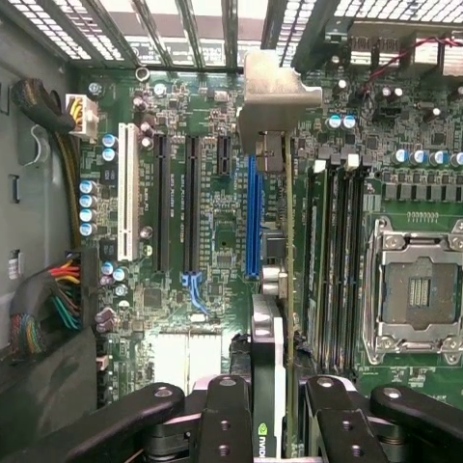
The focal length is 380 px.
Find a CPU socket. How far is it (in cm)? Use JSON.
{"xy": [418, 289], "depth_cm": 26.1}
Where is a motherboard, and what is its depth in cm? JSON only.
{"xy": [411, 168], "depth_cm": 25.6}
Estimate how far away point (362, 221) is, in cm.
25.5
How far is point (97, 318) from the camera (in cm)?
24.5
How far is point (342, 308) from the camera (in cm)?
26.0
